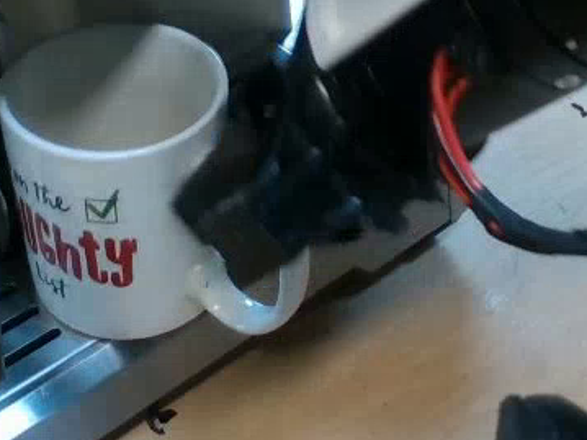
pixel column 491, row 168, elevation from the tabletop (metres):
0.000
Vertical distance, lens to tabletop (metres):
0.354
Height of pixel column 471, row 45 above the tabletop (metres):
0.209
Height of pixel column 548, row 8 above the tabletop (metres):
0.224
